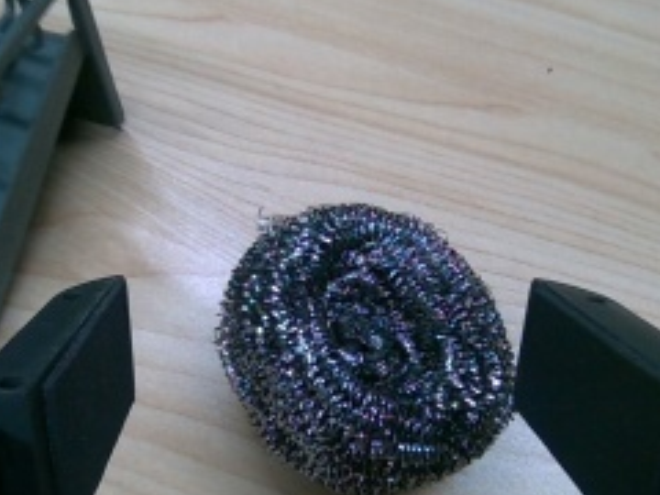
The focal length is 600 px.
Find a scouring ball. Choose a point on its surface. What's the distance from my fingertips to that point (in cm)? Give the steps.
Where the fingertips would meet: pixel (324, 331), depth: about 11.2 cm
Scouring ball: pixel (364, 347), depth: about 12.8 cm
Forward = object depth - fingertip depth = 12.8 - 11.2 = 1.6 cm
Right of the fingertips: about 1.0 cm
Down from the fingertips: about 0.4 cm
Total distance = sqrt(forward^2 + right^2 + down^2) = sqrt(1.6^2 + 1.0^2 + 0.4^2) = 1.9 cm
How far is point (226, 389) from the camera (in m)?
0.16
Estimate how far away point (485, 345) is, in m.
0.13
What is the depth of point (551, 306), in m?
0.09
